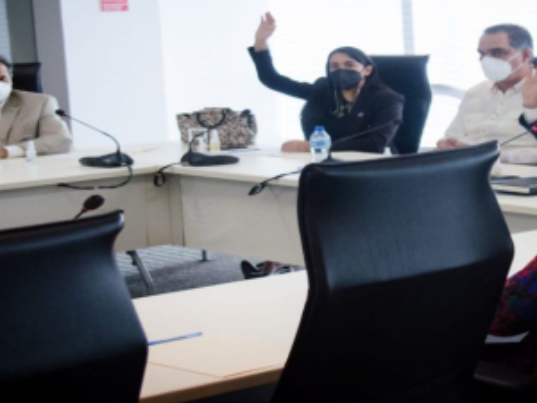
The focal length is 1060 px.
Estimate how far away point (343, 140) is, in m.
4.547
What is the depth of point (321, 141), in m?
4.416
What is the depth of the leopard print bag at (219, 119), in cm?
487.9
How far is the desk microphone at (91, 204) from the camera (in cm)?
261.3
